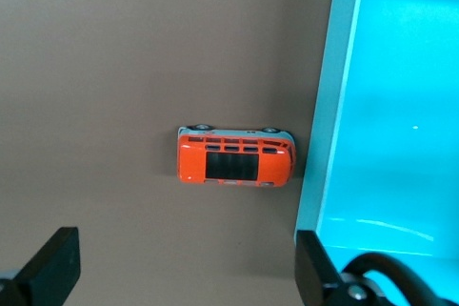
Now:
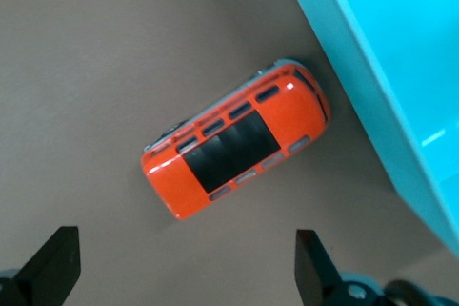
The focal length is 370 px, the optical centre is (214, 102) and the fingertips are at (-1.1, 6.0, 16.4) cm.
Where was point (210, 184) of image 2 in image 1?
[210, 174]
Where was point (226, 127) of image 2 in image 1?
[238, 153]
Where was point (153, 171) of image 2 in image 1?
[185, 147]
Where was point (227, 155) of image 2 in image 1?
[229, 166]
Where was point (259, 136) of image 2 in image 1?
[251, 168]
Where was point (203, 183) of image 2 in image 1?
[207, 171]
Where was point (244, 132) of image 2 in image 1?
[245, 161]
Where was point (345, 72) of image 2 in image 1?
[312, 160]
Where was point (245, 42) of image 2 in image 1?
[273, 107]
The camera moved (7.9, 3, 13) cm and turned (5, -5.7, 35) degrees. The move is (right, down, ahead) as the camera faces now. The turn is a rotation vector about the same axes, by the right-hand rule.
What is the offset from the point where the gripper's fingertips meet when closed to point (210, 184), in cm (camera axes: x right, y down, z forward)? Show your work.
Same point in image 1: (210, 174)
Lens distortion: small
Corrected for the turn = (210, 174) rotated by (-5, 5.7, -35) degrees = (298, 185)
Disparity in x = 298 - 210 = 88 px
Pixels from centre = 298 - 214 = 84 px
Depth = (focal length * move right - pixels from centre * move ahead) / disparity = (370 * 7.9 - 84 * 13) / 88 = (2923 - 1092) / 88 = 1831 / 88 = 20.8 cm
Right of the camera = (x - centre x) * depth / focal length = (210 - 214) * 20.8 / 370 = -0.2 cm
Down from the camera = (y - centre y) * depth / focal length = (184 - 102) * 20.8 / 370 = 4.6 cm
Offset = (right, down, depth) - fingertips = (-0.2, 4.6, 20.8) - (-1.1, 6.0, 16.4) = (0.9, -1.4, 4.4) cm
Between the fingers? no
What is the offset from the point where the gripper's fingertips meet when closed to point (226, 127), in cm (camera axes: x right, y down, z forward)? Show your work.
Same point in image 1: (238, 153)
Lens distortion: small
Corrected for the turn = (238, 153) rotated by (-5, 5.7, -35) degrees = (309, 150)
Disparity in x = 309 - 226 = 83 px
Pixels from centre = 309 - 214 = 95 px
Depth = (focal length * move right - pixels from centre * move ahead) / disparity = (370 * 7.9 - 95 * 13) / 83 = (2923 - 1235) / 83 = 1688 / 83 = 20.3 cm
Right of the camera = (x - centre x) * depth / focal length = (226 - 214) * 20.3 / 370 = 0.7 cm
Down from the camera = (y - centre y) * depth / focal length = (127 - 102) * 20.3 / 370 = 1.4 cm
Offset = (right, down, depth) - fingertips = (0.7, 1.4, 20.3) - (-1.1, 6.0, 16.4) = (1.8, -4.6, 3.9) cm
Between the fingers? no
